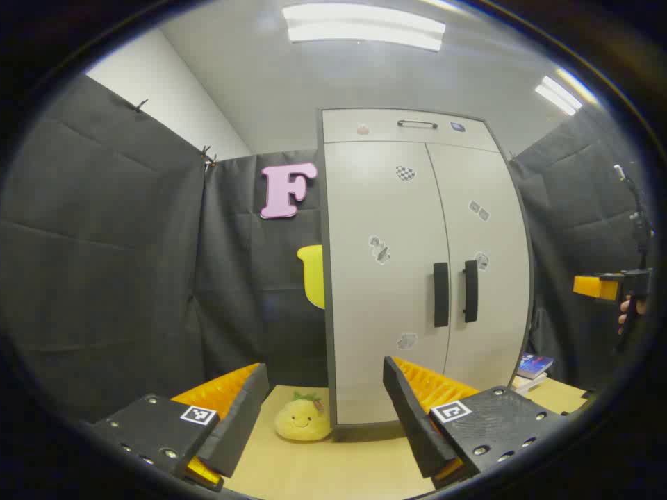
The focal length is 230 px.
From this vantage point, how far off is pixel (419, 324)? 43.0 centimeters.
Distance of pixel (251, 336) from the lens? I'd say 91.2 centimeters.
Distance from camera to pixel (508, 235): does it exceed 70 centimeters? No.
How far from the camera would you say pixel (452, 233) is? It's 45.2 centimeters away.
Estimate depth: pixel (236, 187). I'd estimate 104.5 centimeters.
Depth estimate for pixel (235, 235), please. Depth: 98.5 centimeters.
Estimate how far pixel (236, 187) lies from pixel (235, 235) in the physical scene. Best guess: 30.3 centimeters.
